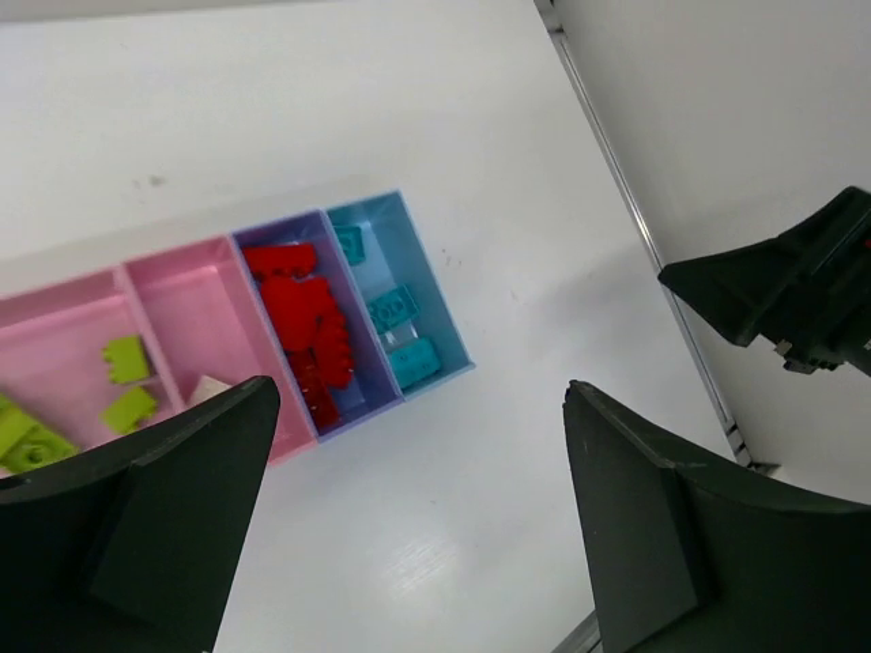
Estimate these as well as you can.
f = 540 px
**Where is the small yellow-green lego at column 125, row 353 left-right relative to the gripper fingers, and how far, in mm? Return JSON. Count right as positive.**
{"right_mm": -212}

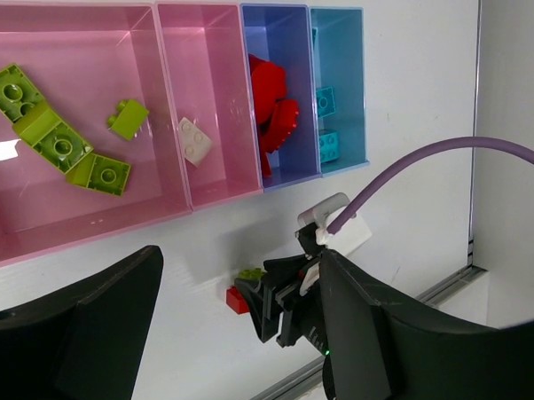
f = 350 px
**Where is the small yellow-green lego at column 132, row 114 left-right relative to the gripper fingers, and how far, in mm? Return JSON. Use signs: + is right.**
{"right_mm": -97}

